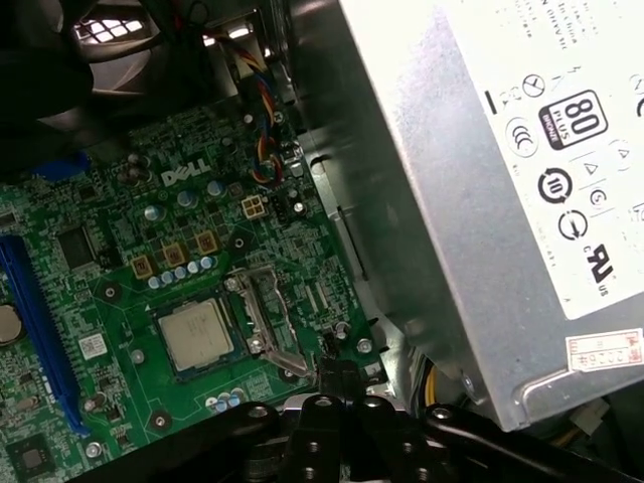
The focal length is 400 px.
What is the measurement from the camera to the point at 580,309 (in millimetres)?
75

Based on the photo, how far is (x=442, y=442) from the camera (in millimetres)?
98

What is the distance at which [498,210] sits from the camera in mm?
75

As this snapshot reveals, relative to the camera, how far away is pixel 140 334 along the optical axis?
0.216 meters

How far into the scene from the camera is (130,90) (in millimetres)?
154

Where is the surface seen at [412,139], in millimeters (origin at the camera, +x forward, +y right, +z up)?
(75, 17, 21)

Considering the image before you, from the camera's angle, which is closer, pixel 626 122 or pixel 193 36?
pixel 626 122

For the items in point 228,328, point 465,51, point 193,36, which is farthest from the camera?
point 228,328

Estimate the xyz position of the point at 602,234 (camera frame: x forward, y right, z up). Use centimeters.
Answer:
(7.5, 5.4, 0.3)

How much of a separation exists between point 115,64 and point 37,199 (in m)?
0.105

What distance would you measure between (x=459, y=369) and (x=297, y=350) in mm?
135

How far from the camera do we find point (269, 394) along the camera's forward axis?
0.217 m

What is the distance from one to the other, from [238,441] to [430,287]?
5.8 centimetres

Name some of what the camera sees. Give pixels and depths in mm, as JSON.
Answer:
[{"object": "grey power supply box", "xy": [484, 180], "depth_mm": 75}, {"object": "cpu", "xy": [197, 335], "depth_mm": 210}, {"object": "green motherboard", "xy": [112, 216], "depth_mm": 215}]

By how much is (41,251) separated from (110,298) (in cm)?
4.6

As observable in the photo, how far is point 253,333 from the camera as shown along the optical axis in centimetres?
21.4

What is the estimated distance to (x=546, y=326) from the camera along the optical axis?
0.247ft

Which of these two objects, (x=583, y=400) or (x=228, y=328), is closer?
(x=583, y=400)
